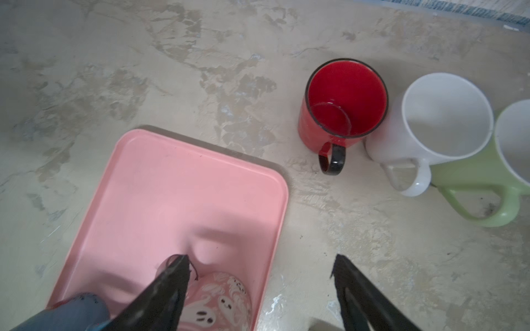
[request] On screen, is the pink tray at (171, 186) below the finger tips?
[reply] no
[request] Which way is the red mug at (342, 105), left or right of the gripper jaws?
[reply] right
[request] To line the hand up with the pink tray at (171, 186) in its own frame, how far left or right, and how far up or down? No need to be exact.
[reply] left: 130 mm, then down: 66 mm
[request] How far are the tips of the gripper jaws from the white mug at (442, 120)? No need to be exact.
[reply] around 260 mm
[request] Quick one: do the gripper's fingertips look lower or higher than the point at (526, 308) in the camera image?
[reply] higher
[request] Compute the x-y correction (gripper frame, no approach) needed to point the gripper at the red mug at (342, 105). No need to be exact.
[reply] right: 122 mm, then up: 35 mm
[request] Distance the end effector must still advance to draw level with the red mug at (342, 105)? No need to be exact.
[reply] around 218 mm
